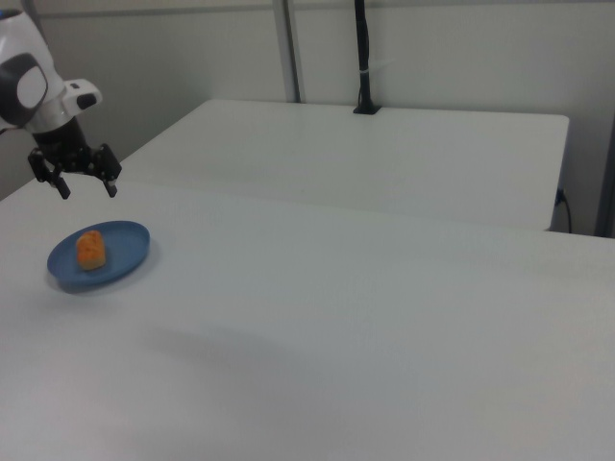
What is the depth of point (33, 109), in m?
0.838
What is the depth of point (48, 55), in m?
0.890
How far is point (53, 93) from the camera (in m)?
0.907
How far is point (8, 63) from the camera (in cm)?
80.3
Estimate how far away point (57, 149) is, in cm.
96.3
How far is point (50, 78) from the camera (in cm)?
90.0
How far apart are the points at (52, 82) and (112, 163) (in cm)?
17.7
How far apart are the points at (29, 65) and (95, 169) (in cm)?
23.6
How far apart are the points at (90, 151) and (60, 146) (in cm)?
5.5
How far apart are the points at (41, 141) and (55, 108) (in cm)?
7.2
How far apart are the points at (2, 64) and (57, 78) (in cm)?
12.3
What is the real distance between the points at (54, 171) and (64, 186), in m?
0.057
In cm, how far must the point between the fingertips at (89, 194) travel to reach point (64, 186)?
4.7
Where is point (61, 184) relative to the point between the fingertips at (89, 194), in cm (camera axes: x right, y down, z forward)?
-4.6, -1.7, -1.3
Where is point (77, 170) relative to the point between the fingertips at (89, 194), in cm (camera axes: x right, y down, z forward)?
-0.1, -3.9, -5.5
